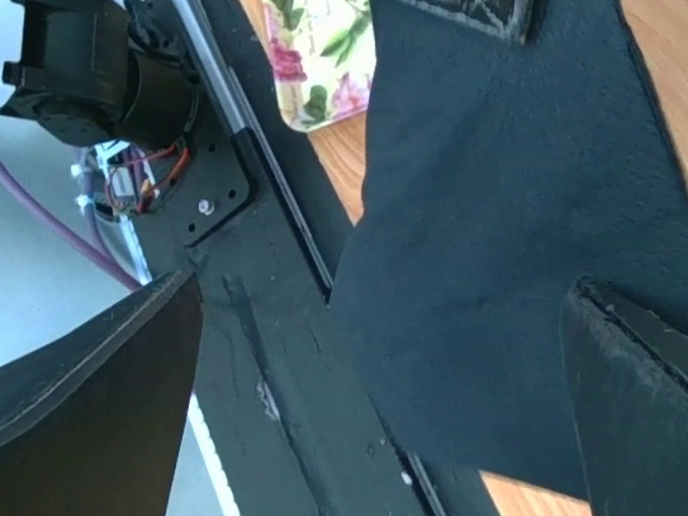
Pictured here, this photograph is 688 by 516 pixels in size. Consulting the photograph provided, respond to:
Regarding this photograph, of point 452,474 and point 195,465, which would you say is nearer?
point 452,474

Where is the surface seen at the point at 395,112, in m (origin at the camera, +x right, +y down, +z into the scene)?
(0.011, -0.031, 0.173)

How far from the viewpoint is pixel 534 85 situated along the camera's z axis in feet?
0.468

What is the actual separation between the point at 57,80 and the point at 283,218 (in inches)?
6.36

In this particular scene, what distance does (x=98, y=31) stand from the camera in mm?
485

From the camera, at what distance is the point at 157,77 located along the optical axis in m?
0.548

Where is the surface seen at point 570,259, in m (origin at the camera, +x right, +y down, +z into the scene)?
(0.043, 0.000, 0.155)

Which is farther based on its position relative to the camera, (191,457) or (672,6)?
(191,457)

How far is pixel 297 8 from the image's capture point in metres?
0.550

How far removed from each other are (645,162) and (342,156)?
0.392 m

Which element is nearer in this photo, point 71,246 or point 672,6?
point 672,6

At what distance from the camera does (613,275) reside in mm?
148

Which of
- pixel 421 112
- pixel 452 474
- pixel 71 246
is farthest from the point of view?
pixel 71 246

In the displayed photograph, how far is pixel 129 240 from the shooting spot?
61.1 centimetres

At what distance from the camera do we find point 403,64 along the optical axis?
166 mm

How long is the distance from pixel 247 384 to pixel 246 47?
0.236 m

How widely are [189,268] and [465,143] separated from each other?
43.5cm

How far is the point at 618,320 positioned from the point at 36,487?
78mm

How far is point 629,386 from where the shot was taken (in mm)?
108

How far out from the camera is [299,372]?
0.515m

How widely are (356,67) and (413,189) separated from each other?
1.171 feet

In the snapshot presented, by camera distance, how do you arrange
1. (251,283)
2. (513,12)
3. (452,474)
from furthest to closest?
(251,283), (452,474), (513,12)

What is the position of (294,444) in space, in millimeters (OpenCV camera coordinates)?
(-29, 113, 510)
